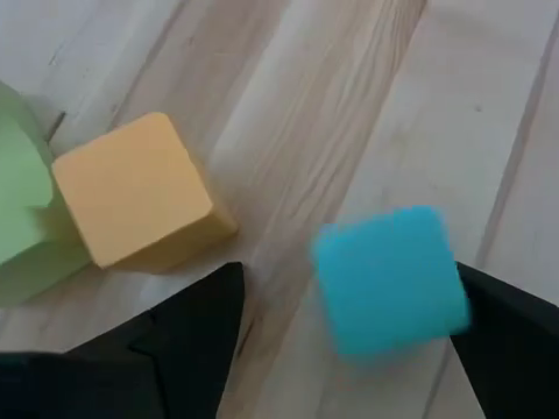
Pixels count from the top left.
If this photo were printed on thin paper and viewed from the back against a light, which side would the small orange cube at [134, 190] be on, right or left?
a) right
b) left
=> a
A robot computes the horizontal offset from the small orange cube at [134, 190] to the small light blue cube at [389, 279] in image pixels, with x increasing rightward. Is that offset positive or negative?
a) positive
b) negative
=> a
